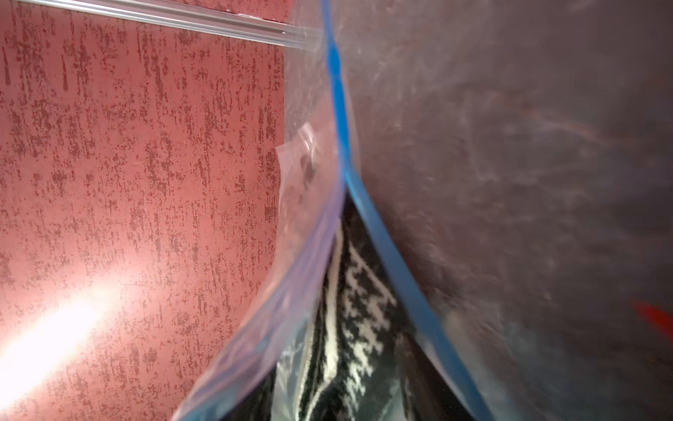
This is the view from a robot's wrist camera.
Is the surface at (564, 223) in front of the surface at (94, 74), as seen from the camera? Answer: Yes
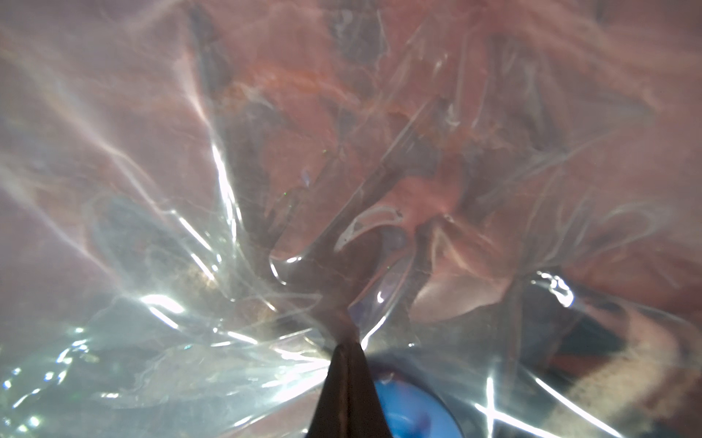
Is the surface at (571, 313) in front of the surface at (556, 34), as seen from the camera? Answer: No
